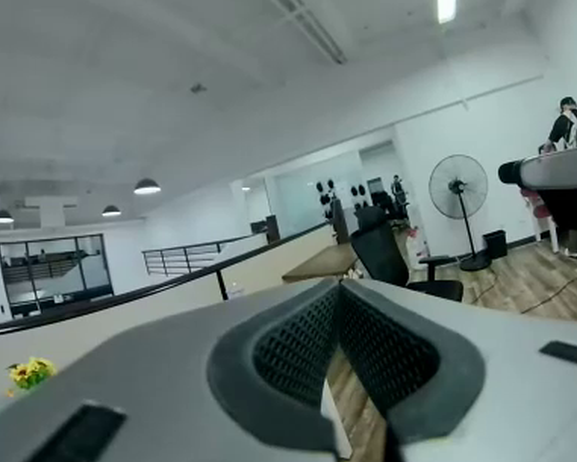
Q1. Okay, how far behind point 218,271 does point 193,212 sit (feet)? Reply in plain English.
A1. Compared with point 218,271, point 193,212 is farther from the lens by 13.8 ft.

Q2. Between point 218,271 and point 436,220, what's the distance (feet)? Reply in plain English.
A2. The real-world distance between point 218,271 and point 436,220 is approximately 9.1 ft.

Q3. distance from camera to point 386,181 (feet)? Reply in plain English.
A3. Point 386,181 has a depth from the camera of 17.2 ft.

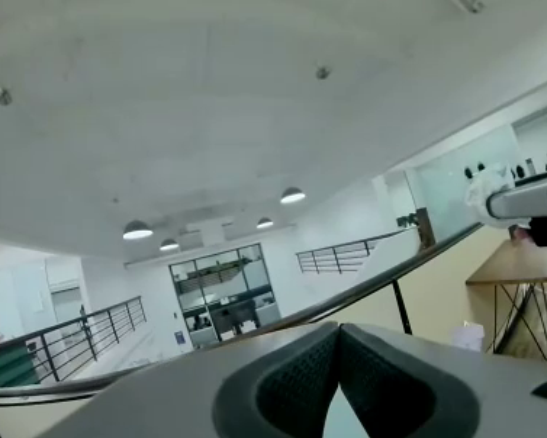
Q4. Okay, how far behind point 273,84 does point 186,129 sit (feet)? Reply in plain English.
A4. Compared with point 273,84, point 186,129 is farther from the lens by 1.7 ft.

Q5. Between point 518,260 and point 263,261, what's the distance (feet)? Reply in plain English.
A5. The real-world distance between point 518,260 and point 263,261 is approximately 23.0 ft.

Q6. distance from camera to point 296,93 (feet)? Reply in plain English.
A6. Point 296,93 has a depth from the camera of 10.4 ft.

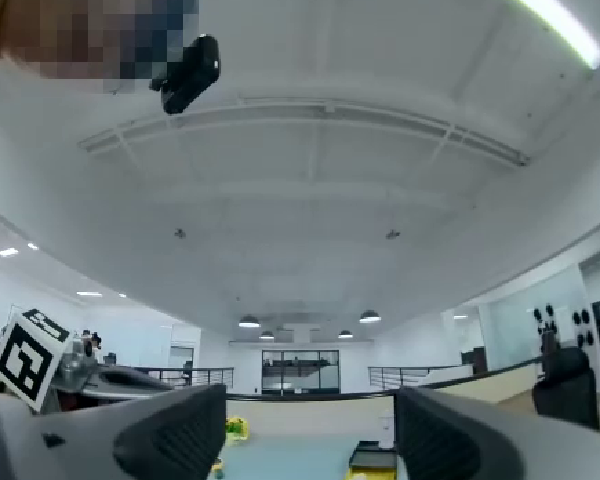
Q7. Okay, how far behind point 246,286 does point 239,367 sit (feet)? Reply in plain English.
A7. Compared with point 246,286, point 239,367 is farther from the lens by 5.0 ft.

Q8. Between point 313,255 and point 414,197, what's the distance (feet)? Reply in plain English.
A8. The real-world distance between point 313,255 and point 414,197 is approximately 7.5 ft.

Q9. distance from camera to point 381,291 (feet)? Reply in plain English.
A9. Point 381,291 has a depth from the camera of 18.8 ft.

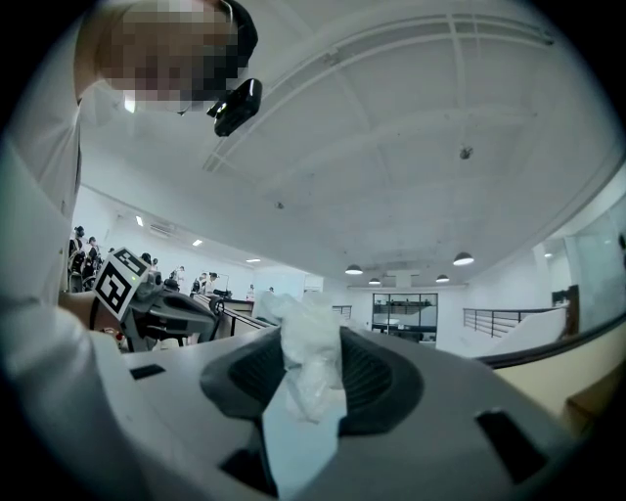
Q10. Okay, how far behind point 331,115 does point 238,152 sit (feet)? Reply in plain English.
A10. Compared with point 331,115, point 238,152 is farther from the lens by 2.0 ft.

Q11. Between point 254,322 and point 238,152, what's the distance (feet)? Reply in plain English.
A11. The real-world distance between point 254,322 and point 238,152 is approximately 9.3 ft.

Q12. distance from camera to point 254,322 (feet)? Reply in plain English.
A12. Point 254,322 has a depth from the camera of 3.9 ft.

